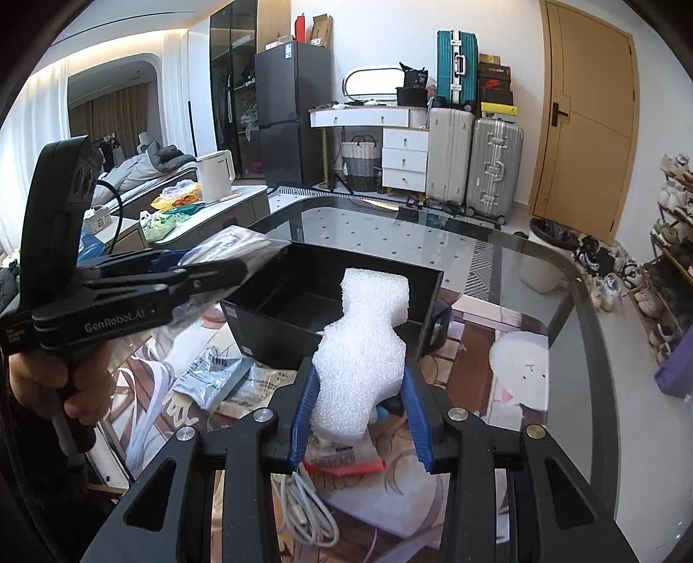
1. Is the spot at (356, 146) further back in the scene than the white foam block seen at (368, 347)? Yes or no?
yes
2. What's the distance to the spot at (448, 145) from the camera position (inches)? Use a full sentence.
The camera is separated from the spot at (448, 145) by 59.7 inches.
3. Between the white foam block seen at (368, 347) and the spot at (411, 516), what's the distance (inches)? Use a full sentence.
The distance separating the white foam block seen at (368, 347) and the spot at (411, 516) is roughly 5.5 inches.
